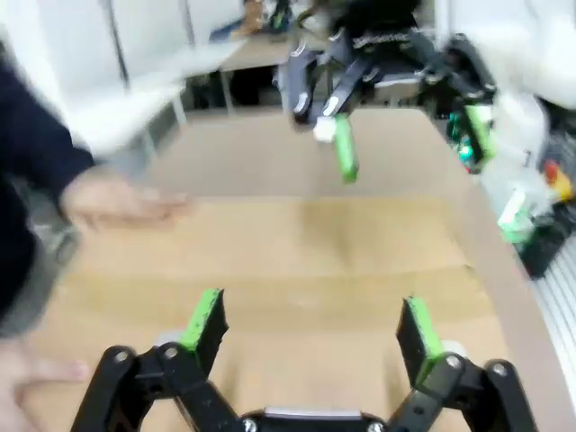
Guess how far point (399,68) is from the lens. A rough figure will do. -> 7 inches
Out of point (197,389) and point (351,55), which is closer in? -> point (197,389)
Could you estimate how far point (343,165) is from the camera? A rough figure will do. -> 7 inches
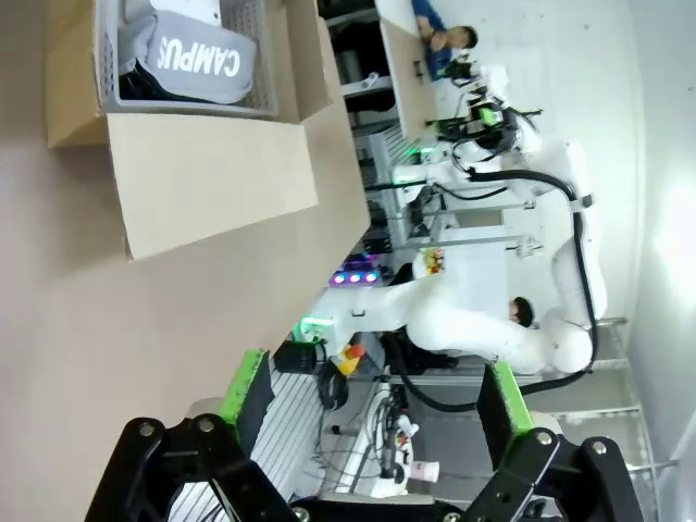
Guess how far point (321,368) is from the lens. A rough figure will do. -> 44 inches
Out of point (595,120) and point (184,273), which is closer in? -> point (184,273)
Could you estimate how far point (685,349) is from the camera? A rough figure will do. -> 82 inches
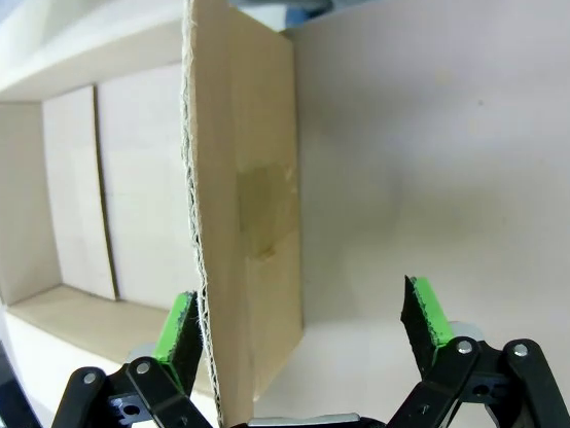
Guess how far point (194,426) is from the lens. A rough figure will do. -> 3 inches
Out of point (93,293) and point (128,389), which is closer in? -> point (128,389)
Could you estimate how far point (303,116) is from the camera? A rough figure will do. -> 11 inches
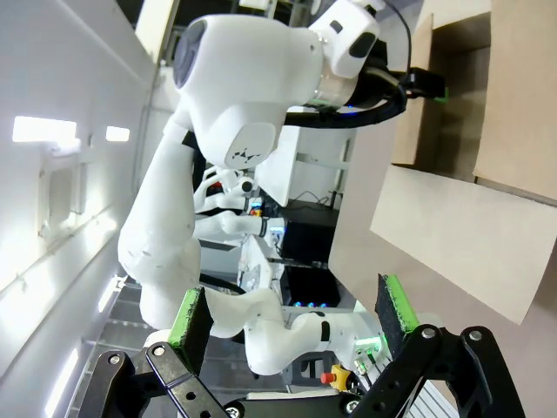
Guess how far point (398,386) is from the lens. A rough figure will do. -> 3 inches
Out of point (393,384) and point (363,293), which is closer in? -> point (393,384)
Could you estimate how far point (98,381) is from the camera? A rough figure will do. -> 3 inches
